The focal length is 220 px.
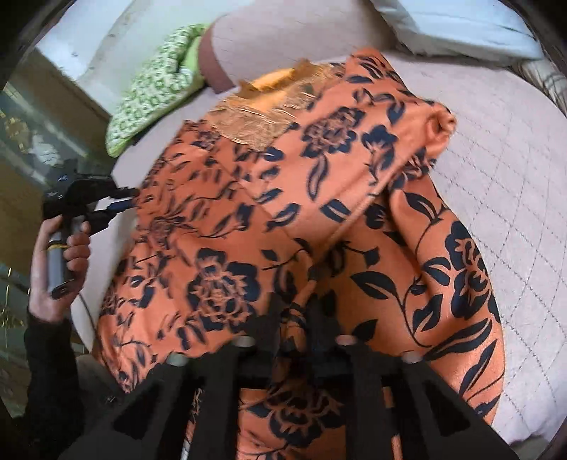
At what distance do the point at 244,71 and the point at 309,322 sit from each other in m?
0.57

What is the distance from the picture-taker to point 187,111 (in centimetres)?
46.5

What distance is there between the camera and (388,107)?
13.4cm

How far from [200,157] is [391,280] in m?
0.29

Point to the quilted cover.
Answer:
(514, 195)

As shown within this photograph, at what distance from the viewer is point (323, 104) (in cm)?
18.6

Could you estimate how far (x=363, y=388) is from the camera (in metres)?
0.05

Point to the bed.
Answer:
(472, 147)

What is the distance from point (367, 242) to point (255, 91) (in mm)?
321

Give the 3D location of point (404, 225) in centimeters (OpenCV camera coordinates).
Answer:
(7.6, -0.9, 12.5)

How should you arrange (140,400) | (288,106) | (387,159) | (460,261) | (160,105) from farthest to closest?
(160,105) > (288,106) > (387,159) > (460,261) > (140,400)

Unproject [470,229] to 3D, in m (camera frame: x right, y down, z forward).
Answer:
(0.131, -0.007, 0.115)

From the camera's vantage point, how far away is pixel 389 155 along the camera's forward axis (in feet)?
0.43

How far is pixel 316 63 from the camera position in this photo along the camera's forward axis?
1.134 ft

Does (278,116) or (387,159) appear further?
(278,116)

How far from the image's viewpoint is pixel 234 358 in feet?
0.23

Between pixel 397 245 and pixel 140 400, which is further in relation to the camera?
pixel 397 245

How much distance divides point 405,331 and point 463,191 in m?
0.12

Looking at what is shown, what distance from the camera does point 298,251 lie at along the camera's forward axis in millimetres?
153
